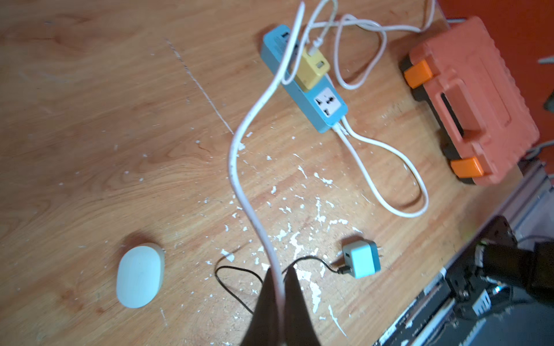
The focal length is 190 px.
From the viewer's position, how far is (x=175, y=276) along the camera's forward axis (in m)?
0.24

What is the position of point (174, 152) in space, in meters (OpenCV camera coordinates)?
(-0.140, -0.019, 0.257)

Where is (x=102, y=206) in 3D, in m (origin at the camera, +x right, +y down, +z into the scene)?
(-0.209, 0.043, 0.228)

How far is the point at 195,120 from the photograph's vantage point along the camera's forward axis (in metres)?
0.27

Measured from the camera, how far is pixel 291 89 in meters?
0.30

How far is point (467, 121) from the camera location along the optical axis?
351mm

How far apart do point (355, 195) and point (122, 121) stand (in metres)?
0.35

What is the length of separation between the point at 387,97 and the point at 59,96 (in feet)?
1.61

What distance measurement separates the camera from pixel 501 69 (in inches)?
15.01

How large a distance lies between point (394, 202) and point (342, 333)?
0.21m

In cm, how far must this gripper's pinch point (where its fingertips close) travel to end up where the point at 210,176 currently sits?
19.8

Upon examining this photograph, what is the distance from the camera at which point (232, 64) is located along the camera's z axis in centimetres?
29.4

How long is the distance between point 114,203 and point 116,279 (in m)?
0.08

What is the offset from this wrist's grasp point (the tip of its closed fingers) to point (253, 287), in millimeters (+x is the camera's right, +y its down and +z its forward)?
(-36, 101, 167)

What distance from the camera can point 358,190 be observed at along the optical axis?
32.6 centimetres

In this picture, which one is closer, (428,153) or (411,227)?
(411,227)

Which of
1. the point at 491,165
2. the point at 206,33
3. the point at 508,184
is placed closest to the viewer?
the point at 206,33

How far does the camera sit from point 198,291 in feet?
0.80

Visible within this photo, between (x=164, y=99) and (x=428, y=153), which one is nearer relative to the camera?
(x=164, y=99)

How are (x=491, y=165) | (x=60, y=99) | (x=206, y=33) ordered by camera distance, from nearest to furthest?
(x=60, y=99)
(x=206, y=33)
(x=491, y=165)

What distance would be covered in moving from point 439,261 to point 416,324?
0.362ft

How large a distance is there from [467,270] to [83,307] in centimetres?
58.5

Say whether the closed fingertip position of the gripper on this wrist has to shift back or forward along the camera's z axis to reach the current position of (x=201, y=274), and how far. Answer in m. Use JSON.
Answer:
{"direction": "forward", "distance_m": 0.152}

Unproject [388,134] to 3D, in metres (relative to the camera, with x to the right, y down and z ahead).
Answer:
(0.199, -0.056, 0.358)

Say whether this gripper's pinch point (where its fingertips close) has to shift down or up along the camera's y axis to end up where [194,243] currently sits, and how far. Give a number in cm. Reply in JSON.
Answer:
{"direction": "down", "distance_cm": 4.1}

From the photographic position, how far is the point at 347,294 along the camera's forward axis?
0.974 feet

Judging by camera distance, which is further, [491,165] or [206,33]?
[491,165]
